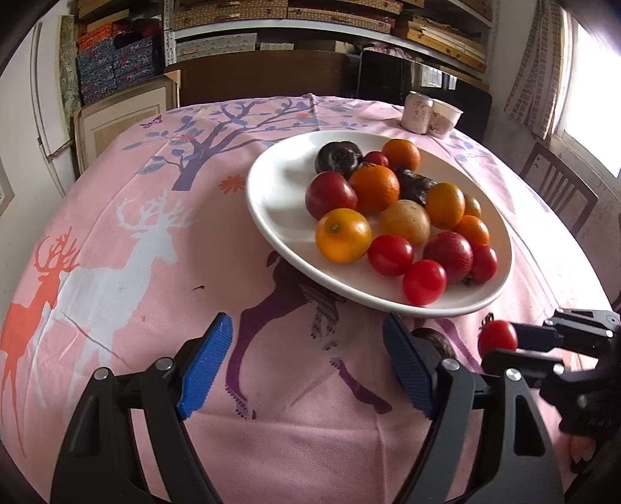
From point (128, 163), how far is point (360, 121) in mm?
432

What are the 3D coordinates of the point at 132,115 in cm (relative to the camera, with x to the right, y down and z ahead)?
(-84.3, -67.4, 76.7)

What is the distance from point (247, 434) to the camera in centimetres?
9.7

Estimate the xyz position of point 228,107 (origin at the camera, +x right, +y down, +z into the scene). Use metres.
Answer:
(-0.177, -0.332, 0.441)

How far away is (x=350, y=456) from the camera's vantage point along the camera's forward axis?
0.300 ft

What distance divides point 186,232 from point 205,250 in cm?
3.1

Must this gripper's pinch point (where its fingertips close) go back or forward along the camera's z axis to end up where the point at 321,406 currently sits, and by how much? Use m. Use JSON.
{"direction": "back", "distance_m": 0.019}

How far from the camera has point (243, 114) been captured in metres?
0.418

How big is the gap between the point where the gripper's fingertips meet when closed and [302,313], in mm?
17

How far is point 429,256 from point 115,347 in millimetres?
226

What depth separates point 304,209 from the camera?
0.667ft

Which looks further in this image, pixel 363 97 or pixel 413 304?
pixel 363 97

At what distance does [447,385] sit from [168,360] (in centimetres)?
10.0

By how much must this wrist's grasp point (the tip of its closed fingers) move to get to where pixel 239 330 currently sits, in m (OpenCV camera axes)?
(-0.041, 0.011, 0.007)

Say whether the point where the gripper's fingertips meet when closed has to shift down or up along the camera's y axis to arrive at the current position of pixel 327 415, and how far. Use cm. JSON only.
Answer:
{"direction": "down", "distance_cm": 5.2}

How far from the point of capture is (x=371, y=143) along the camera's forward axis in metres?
0.278

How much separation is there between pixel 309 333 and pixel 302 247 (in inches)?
2.44

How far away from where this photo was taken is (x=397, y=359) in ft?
0.306

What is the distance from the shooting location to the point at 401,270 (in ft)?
0.489

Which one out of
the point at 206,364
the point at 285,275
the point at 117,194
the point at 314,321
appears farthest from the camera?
the point at 117,194

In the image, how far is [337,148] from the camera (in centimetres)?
22.2

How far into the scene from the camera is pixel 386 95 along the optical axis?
95.3 cm

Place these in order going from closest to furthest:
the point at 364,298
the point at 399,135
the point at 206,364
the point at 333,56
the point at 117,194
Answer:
the point at 206,364, the point at 364,298, the point at 117,194, the point at 399,135, the point at 333,56

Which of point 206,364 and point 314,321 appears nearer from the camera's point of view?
point 206,364

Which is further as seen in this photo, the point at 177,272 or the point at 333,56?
the point at 333,56

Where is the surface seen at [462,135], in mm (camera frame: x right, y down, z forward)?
(412, -321, 478)

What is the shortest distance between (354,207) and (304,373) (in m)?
0.123
